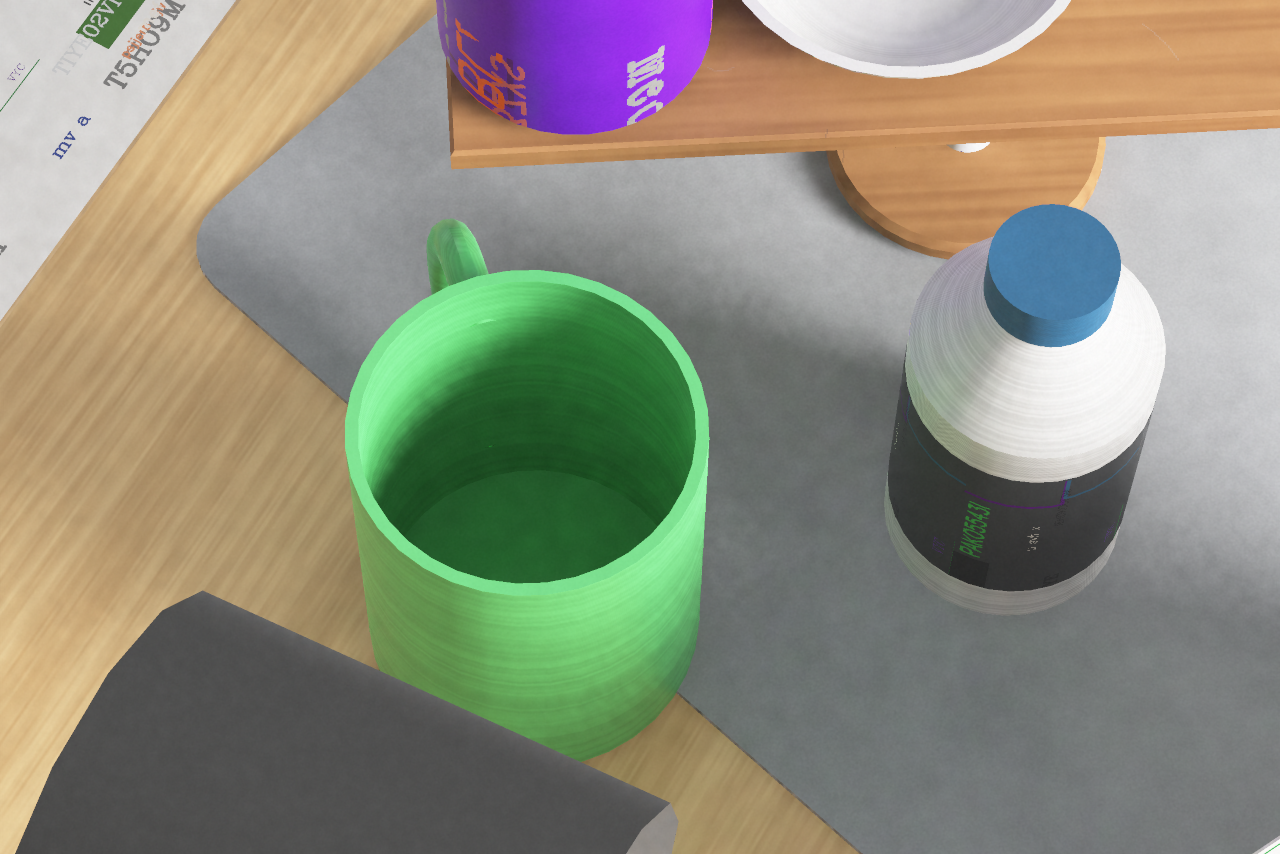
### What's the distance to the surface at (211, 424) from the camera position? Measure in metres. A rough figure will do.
1.00 m

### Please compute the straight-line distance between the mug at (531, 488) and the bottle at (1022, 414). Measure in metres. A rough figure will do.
0.15 m

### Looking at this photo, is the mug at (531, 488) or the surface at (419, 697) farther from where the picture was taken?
the mug at (531, 488)

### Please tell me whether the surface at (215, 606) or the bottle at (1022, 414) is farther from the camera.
the bottle at (1022, 414)

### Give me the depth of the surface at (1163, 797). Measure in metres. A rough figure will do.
0.95 m

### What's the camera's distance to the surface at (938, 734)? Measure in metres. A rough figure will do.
0.96 m

